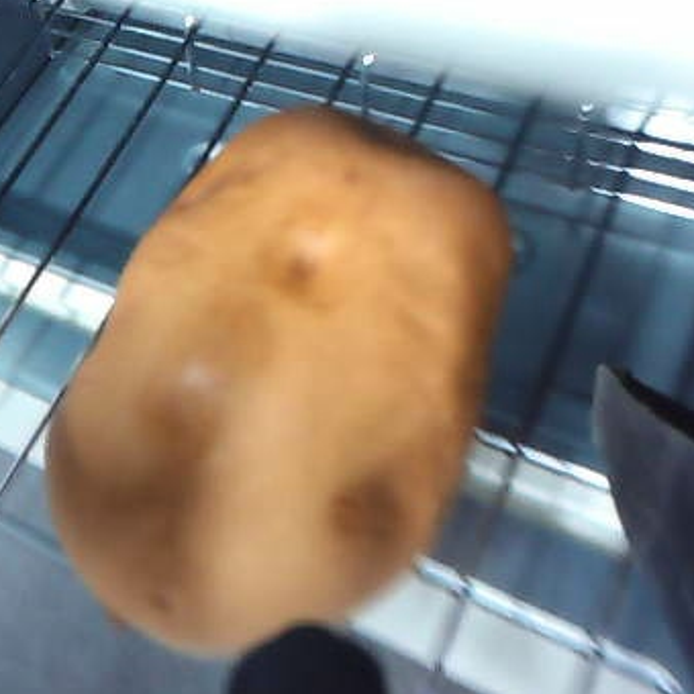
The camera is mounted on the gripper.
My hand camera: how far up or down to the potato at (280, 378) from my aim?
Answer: up by 0.4 inches
